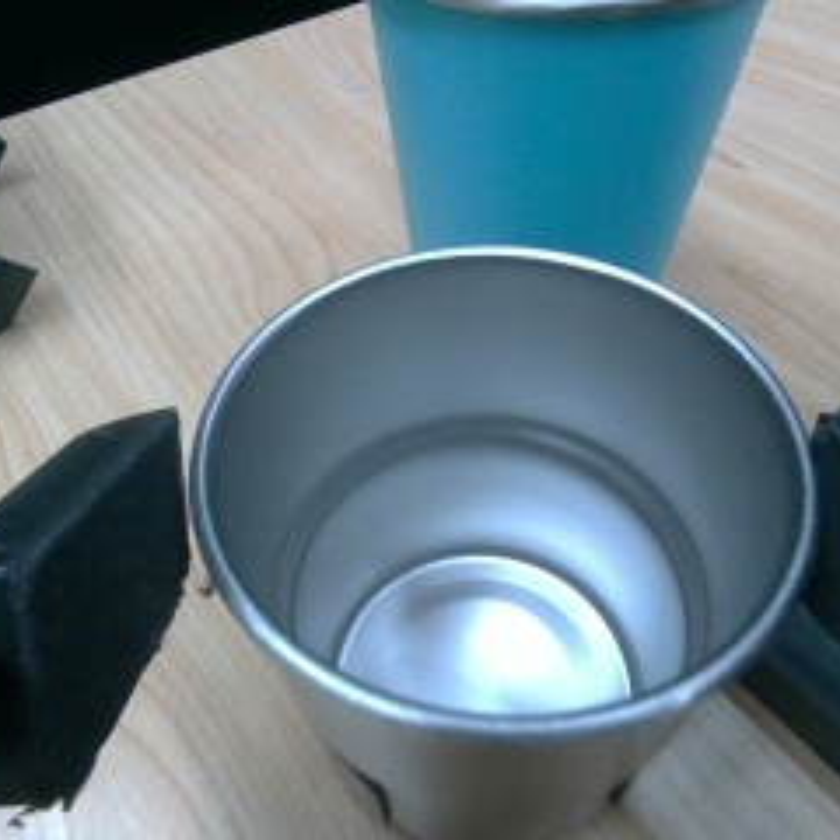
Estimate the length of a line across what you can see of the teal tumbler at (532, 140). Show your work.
Actual span ≈ 6.5 cm
Endpoints: (393, 140), (712, 140)
Apparent span = 712 - 393 = 319 px
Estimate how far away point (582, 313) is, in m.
0.113
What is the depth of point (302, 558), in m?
0.126
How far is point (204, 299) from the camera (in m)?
0.250
